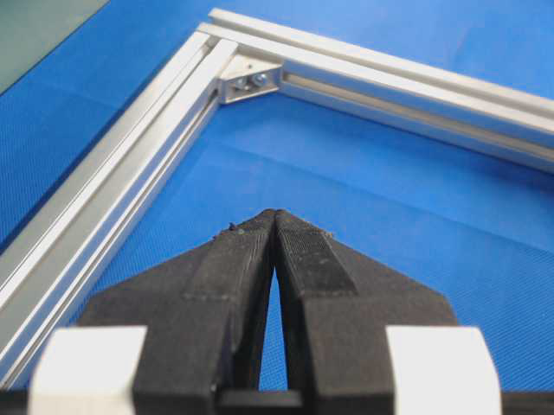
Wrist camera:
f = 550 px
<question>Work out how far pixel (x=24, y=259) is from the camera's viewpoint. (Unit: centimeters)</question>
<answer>Around 23.3cm.</answer>
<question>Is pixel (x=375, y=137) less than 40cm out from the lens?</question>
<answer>yes</answer>
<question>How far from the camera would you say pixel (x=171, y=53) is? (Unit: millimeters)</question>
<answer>Its depth is about 360mm.</answer>
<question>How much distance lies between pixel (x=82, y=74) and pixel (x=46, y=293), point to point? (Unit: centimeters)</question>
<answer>About 16.9cm.</answer>
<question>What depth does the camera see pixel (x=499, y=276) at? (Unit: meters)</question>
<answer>0.260m.</answer>
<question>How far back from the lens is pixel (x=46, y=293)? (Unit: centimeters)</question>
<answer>It's roughly 22.1cm from the lens.</answer>
